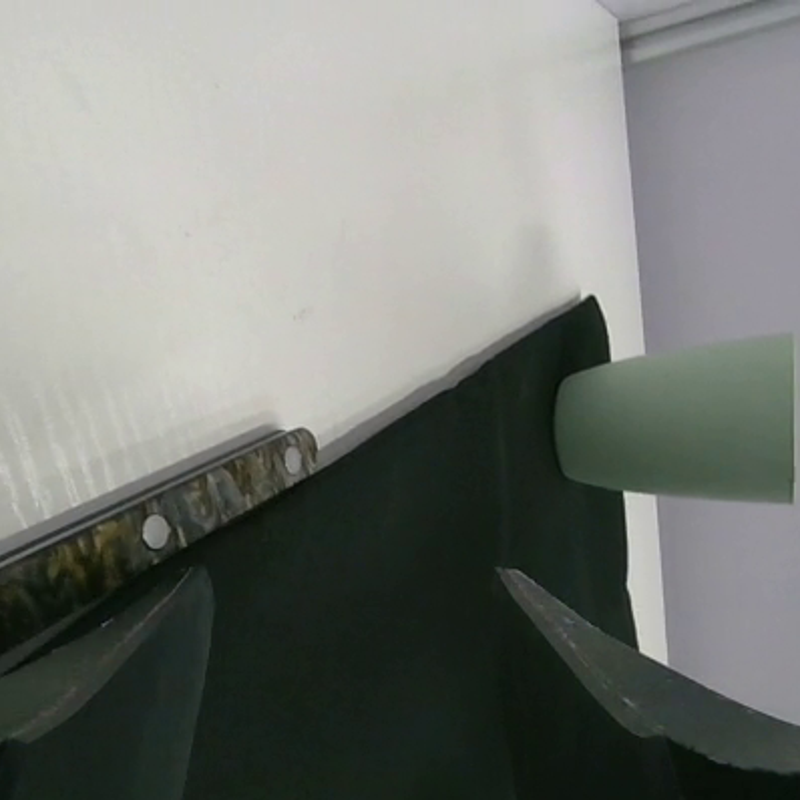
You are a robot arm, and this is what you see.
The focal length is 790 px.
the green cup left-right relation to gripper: Right.
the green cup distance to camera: 35.0 cm.
